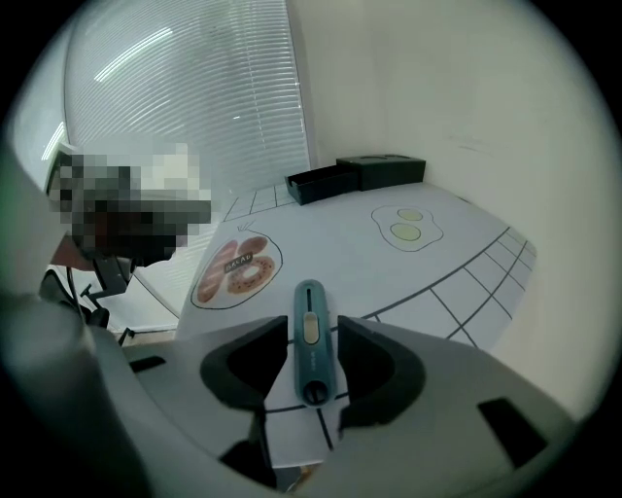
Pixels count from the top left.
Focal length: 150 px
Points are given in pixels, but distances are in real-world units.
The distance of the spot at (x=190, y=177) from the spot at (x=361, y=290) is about 25.7in.
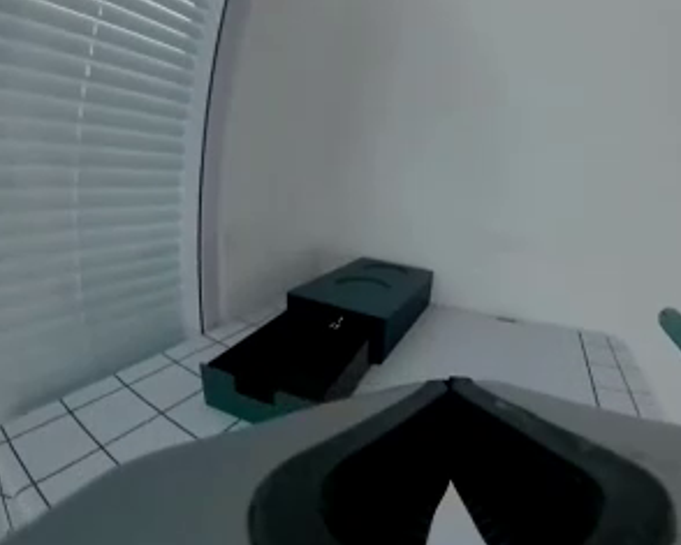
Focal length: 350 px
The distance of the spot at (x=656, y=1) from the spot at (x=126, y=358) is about 38.8in.
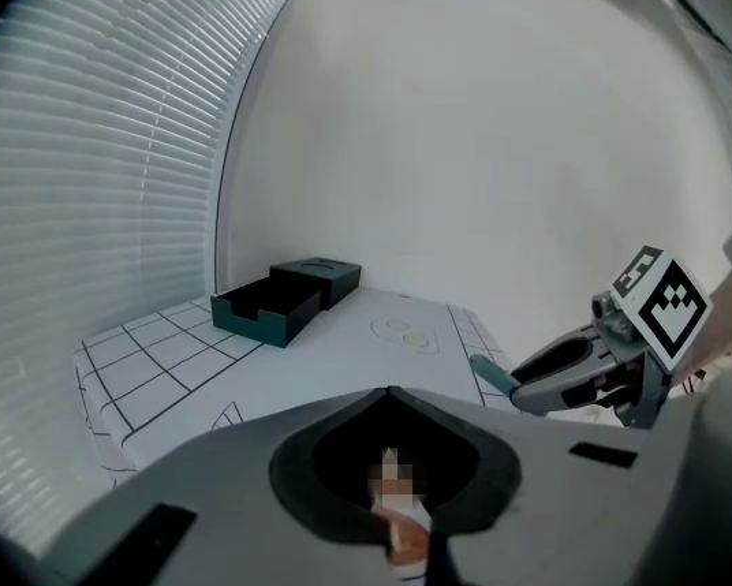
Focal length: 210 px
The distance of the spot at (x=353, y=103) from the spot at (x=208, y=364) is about 29.9in.
